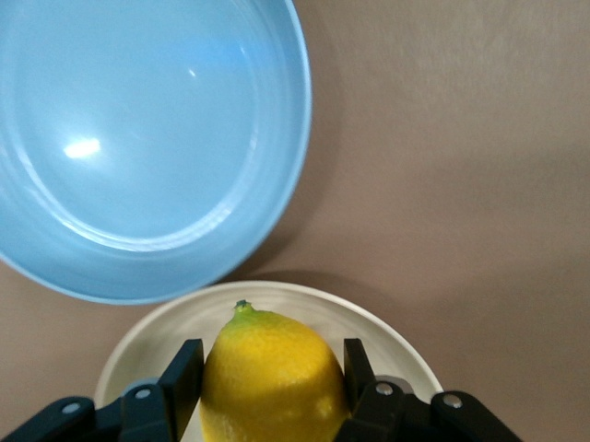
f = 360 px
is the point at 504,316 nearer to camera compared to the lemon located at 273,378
no

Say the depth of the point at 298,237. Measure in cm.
Somewhere near 18.6 cm.

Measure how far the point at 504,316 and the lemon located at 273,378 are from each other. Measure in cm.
I'd say 12.5 cm.

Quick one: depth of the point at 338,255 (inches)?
7.3 in from the camera.

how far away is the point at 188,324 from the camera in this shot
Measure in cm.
Looks like 19.6 cm.

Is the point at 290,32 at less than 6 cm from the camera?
no

